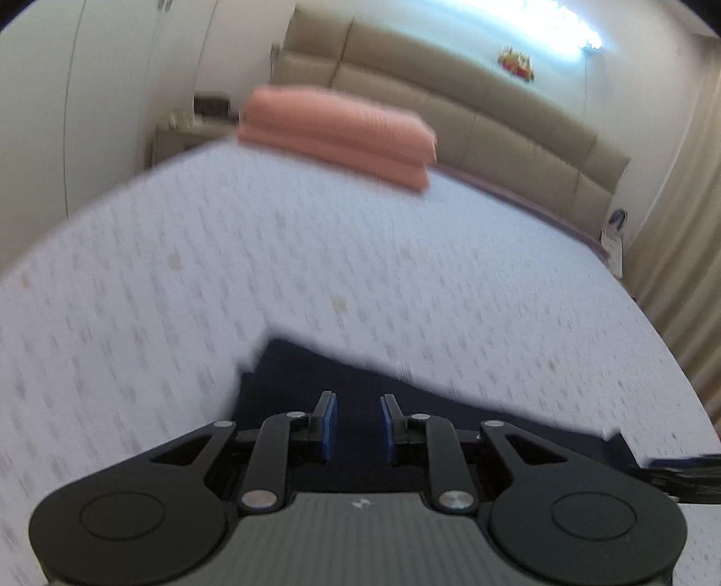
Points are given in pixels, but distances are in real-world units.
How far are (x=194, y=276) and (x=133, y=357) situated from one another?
14.7 cm

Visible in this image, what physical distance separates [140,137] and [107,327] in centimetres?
148.6

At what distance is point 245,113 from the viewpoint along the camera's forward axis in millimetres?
852

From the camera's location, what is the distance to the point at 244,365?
31.3 centimetres

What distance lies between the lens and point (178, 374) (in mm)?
276

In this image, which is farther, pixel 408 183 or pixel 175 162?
pixel 408 183

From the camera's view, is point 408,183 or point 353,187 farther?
point 408,183

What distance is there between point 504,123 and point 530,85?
314 mm

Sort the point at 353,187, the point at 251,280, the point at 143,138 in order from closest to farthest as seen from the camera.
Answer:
the point at 251,280, the point at 353,187, the point at 143,138

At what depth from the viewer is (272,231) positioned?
1.724ft

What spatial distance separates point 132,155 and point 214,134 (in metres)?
0.429

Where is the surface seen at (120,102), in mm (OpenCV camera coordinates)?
(-1026, -918, 904)

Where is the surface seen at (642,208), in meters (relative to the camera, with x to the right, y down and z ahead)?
(1.879, -0.766, 1.621)

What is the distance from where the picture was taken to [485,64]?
1.189 metres

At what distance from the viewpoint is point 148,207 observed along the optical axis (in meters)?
0.468

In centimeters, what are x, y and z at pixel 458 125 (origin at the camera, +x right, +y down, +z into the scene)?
(42.6, -90.1, 132.8)

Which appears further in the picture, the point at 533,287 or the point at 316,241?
the point at 533,287

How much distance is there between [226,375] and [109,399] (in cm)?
11.7

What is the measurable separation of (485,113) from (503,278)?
1.105 m

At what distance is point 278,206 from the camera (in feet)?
1.999

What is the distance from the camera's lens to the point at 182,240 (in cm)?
43.0

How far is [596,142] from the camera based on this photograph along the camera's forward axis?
1.307 metres

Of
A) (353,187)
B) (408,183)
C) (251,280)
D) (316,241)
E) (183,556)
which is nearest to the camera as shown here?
(183,556)
